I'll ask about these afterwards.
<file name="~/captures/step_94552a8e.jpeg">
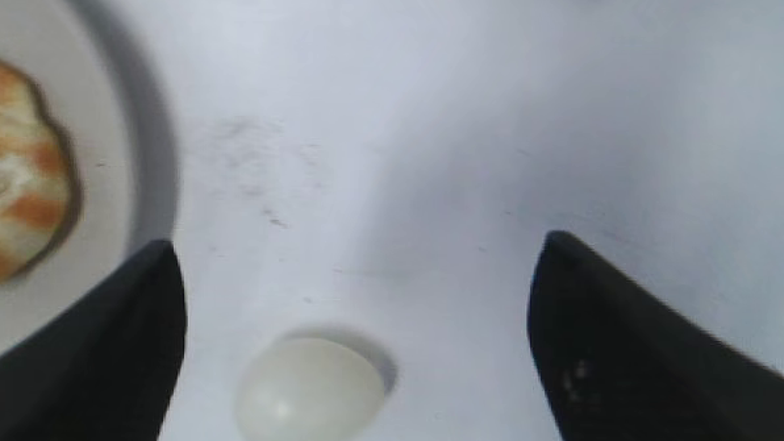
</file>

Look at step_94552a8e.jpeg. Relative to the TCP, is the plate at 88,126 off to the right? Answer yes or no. No
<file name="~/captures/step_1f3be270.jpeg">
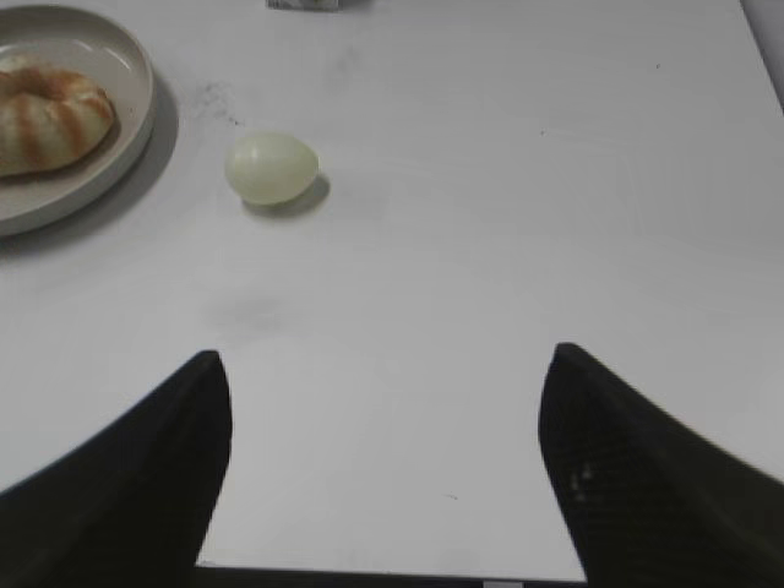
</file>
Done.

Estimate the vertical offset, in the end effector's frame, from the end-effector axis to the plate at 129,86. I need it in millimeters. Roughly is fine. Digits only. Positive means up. 11
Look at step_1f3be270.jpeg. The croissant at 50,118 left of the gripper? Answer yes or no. Yes
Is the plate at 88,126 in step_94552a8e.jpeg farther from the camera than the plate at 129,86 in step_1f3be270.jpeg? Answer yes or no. No
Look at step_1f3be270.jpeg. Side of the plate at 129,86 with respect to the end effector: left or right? left
